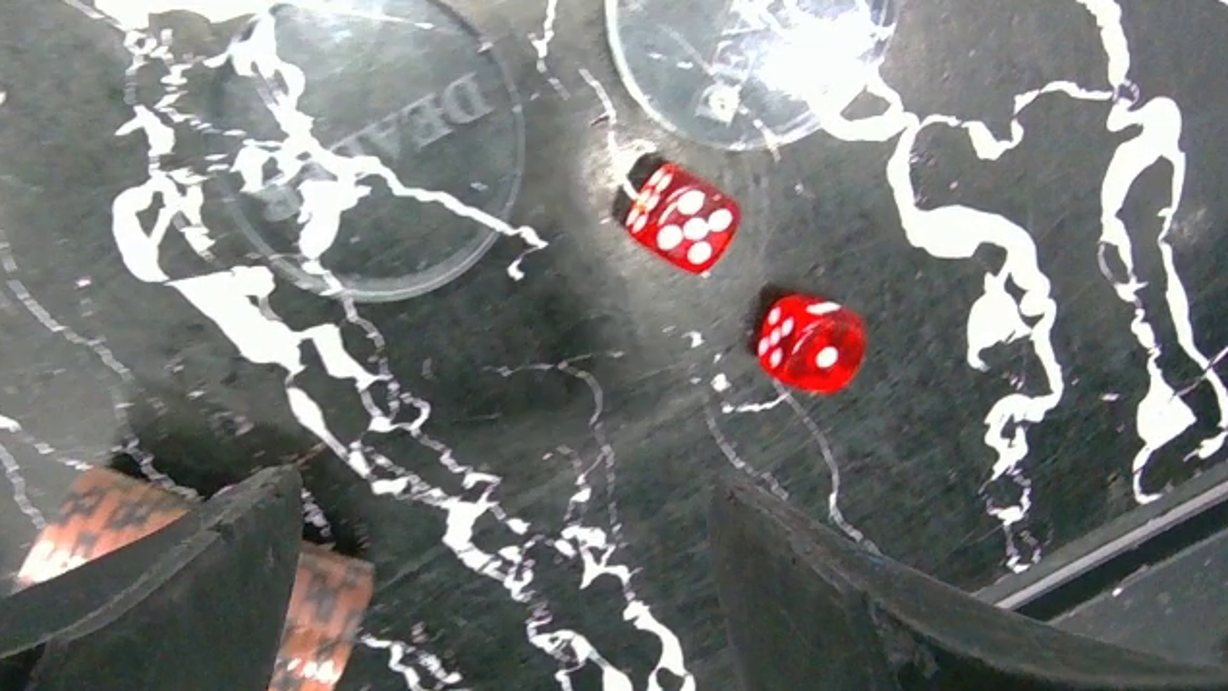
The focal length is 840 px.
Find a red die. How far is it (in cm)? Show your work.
Pixel: (809, 336)
Edges: (759, 327), (860, 360)
Span in the image = sqrt((860 - 759)^2 + (360 - 327)^2) = 106 px
True span: about 2.3 cm
Distance = focal length * true span / span in the image = 840 * 2.3 / 106 = 18.2 cm
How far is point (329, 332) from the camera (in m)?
0.190
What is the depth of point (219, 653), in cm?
11.0
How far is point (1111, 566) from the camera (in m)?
0.240
